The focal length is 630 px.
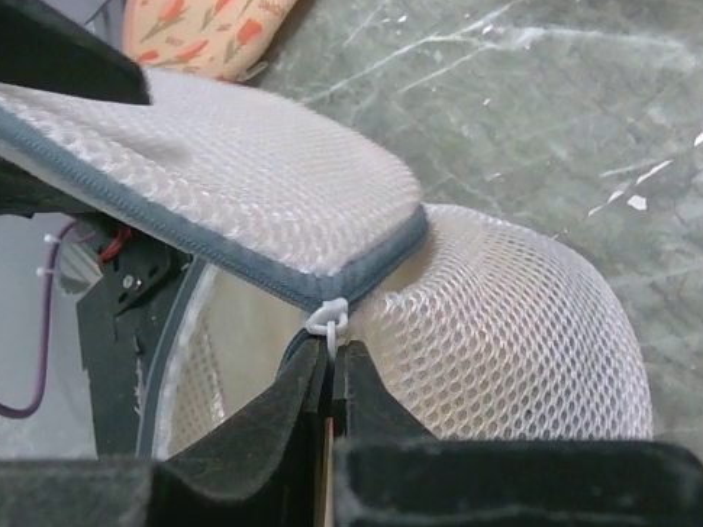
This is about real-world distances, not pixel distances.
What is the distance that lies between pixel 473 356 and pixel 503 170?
187 mm

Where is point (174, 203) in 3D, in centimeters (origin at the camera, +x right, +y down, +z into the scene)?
(-3.9, -1.3, 13.8)

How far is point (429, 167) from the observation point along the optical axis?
1.161ft

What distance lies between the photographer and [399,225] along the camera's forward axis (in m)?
0.165

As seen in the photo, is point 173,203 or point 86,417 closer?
point 173,203

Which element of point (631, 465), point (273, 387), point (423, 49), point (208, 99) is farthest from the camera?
point (423, 49)

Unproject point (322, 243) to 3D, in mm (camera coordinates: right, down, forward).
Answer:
(-7, -5, 148)

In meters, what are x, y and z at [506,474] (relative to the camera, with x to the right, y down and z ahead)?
(0.008, 0.011, 0.032)

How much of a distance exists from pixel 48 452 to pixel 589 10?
47.0 cm

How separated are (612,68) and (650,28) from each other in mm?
25

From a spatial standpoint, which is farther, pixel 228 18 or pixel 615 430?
pixel 228 18

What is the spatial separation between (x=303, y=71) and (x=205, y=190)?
0.324 metres

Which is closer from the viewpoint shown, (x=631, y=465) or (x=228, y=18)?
(x=631, y=465)

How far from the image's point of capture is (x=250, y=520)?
0.047m

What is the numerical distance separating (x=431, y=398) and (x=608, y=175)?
185 mm

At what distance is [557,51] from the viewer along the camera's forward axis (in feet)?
1.077

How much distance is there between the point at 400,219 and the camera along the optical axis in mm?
168

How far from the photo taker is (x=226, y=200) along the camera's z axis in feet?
0.481

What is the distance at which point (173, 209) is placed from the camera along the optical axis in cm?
13.8

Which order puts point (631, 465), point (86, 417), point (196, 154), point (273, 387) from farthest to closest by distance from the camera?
point (86, 417), point (196, 154), point (273, 387), point (631, 465)

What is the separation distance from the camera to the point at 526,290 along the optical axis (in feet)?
0.590

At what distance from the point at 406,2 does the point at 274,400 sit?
366 millimetres

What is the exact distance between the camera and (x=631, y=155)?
0.939 feet
